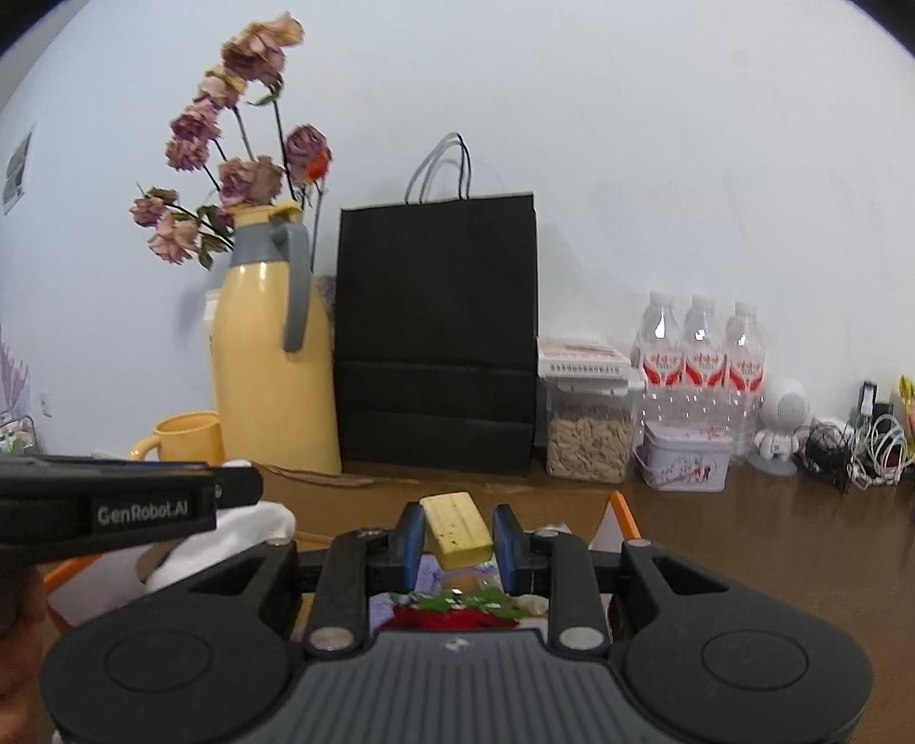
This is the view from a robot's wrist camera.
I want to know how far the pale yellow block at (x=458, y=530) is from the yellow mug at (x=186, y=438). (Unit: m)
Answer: ~0.412 m
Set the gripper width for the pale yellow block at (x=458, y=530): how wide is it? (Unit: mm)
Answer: ~17 mm
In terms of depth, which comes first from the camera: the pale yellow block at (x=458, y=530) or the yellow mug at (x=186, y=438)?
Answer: the pale yellow block
